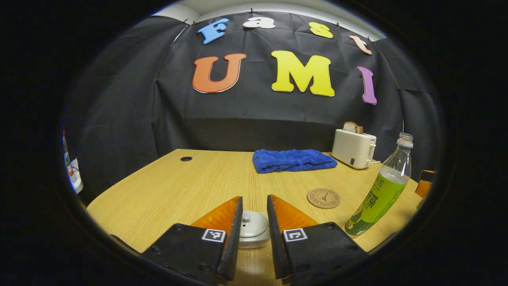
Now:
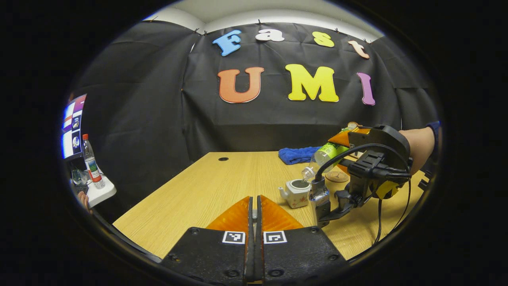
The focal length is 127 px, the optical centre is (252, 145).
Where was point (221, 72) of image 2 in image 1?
[198, 60]
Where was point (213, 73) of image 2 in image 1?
[190, 61]
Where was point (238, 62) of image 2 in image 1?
[219, 49]
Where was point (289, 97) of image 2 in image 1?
[273, 87]
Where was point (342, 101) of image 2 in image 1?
[338, 96]
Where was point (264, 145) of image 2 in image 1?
[239, 144]
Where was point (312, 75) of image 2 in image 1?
[304, 64]
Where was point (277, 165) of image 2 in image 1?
[246, 172]
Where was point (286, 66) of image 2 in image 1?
[273, 53]
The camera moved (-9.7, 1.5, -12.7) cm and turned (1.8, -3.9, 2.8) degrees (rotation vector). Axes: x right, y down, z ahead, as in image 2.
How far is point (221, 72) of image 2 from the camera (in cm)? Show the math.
In image 1: (198, 60)
Lens distortion: too large to triangulate
Estimated depth ≈ 70.9 cm
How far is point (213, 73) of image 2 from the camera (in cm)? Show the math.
In image 1: (190, 61)
Lens distortion: too large to triangulate
Estimated depth ≈ 71.1 cm
